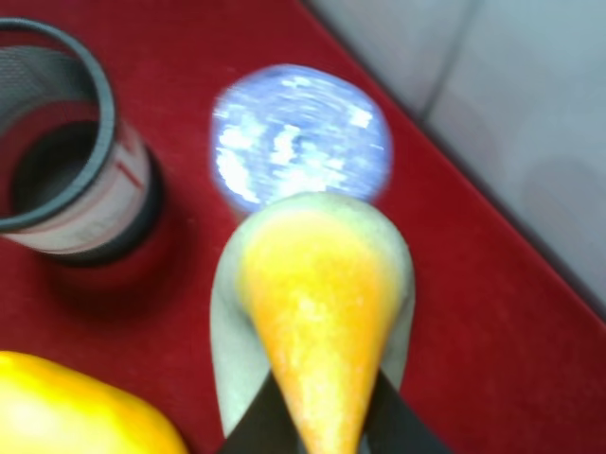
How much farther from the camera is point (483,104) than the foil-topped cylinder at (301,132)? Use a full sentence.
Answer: Along the optical axis, point (483,104) is offset behind the foil-topped cylinder at (301,132) by 81 mm.
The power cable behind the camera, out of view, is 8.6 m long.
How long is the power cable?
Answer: 8.6 m
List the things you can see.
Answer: A clear container with a dark base, a shiny silvery-blue round object, a pale rounded object, an orange-yellow tapered shape, a yellow rounded object, a dark red surface and pale tiles.
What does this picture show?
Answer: It is a blurry close-up of a dark red surface beside pale tiles, with a clear container, a shiny silvery-blue round object and some yellow and pale-coloured objects on or above it.
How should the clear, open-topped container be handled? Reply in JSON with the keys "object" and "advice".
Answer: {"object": "clear open-topped container", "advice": "Grip it gently around the sides and keep it upright, as it may be breakable."}
